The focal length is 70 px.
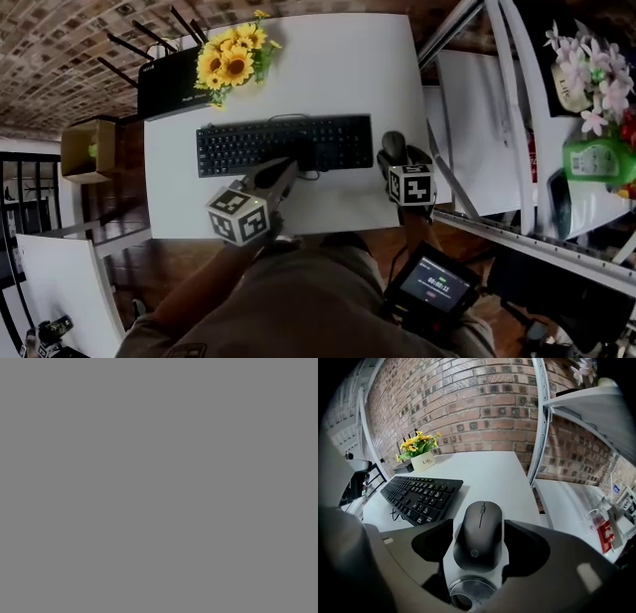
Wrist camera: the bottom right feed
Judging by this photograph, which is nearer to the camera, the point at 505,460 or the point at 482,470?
the point at 482,470

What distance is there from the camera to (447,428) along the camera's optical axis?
381mm

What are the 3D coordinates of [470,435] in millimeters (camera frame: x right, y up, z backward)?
(-43, 279, -382)

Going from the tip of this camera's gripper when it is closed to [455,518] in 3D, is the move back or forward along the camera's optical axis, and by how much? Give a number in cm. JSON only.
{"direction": "forward", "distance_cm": 2.7}

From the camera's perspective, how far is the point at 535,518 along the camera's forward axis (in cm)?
11.2

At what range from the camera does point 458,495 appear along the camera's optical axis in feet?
0.583

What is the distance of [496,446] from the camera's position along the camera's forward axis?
1.288 feet

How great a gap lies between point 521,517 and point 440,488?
0.178 metres

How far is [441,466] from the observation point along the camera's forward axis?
331 millimetres

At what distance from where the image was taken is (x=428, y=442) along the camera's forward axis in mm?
292

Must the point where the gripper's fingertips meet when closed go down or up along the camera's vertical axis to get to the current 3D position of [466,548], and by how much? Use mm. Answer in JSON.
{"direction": "down", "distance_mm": 19}

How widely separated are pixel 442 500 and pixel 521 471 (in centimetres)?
24.1

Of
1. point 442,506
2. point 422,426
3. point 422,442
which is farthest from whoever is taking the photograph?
point 422,426

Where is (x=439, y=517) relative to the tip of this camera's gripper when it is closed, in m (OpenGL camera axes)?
(-0.056, -0.001, -0.003)

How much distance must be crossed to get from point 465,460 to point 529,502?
30.6cm

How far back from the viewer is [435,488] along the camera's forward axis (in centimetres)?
15.8

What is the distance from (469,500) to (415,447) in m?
0.309

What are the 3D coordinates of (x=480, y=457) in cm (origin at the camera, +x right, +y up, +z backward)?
(1.4, 12.9, -35.1)

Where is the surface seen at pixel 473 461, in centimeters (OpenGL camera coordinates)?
(-1.8, 9.7, -31.9)

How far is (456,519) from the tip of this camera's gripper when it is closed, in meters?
0.045

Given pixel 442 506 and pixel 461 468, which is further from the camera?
pixel 461 468

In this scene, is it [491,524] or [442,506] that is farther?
[442,506]

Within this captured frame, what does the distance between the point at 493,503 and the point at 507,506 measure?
0.045 m

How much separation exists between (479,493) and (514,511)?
3.41 inches

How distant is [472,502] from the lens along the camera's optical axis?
159mm

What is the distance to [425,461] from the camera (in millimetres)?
313

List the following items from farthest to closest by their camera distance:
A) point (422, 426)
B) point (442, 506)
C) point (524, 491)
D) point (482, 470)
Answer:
point (422, 426) > point (482, 470) > point (524, 491) > point (442, 506)
